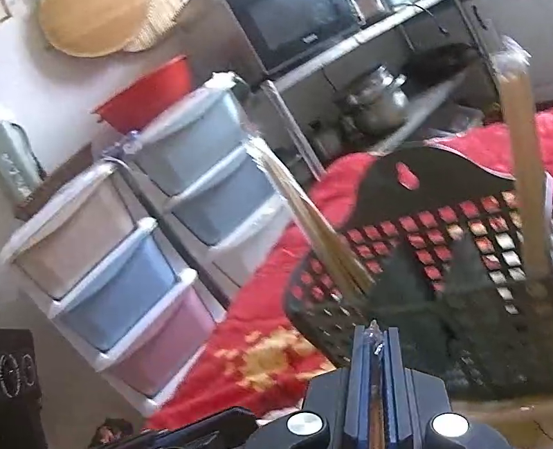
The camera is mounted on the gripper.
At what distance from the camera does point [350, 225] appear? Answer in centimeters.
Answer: Approx. 30.6 centimeters.
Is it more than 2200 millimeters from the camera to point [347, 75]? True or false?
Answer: False.
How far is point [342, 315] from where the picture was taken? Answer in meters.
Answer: Approx. 0.256 meters.
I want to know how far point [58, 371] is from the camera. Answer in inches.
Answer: Approx. 42.2 inches.
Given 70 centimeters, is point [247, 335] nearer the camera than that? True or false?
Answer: True.
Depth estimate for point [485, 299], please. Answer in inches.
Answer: Approx. 7.5 inches.
